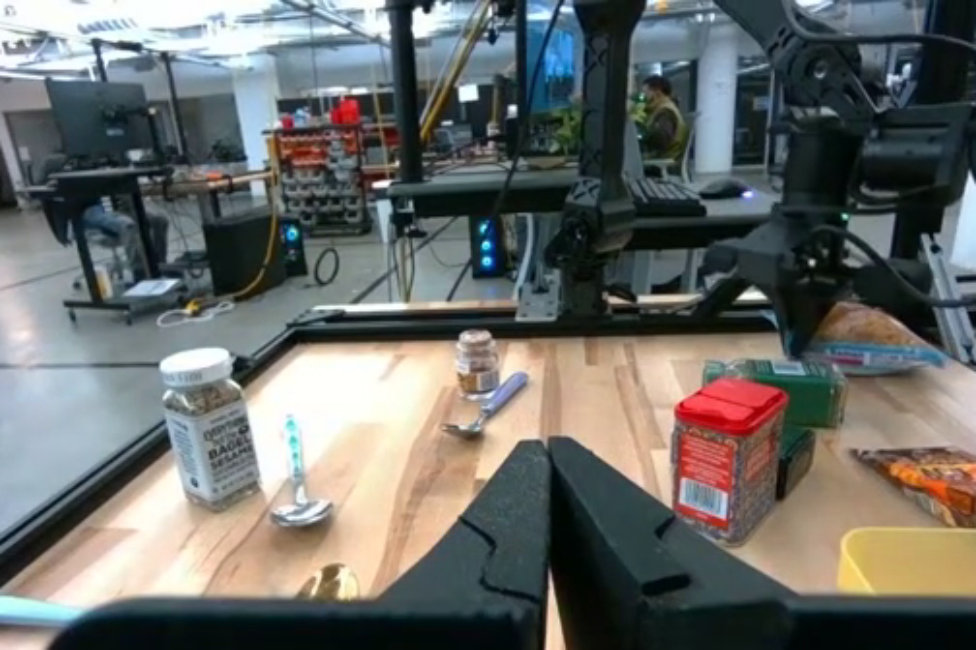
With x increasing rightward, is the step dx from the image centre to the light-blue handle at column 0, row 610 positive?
no

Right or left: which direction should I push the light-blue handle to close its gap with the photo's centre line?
right

